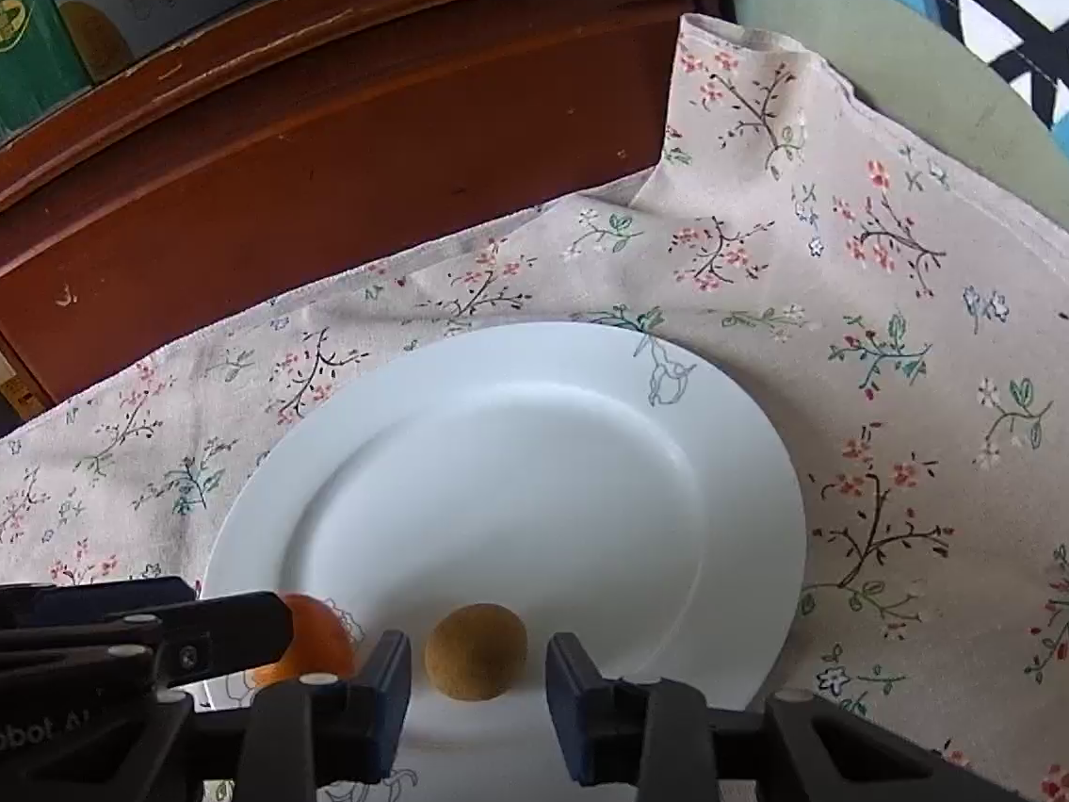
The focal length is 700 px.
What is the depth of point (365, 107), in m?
0.301
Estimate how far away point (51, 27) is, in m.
0.229
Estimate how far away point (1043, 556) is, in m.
0.162
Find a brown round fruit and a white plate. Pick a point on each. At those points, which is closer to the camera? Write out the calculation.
Brown round fruit: pixel (478, 647), depth ≈ 18.2 cm
White plate: pixel (593, 482), depth ≈ 23.8 cm
Compare the depths: 18.2 < 23.8
Closer: brown round fruit
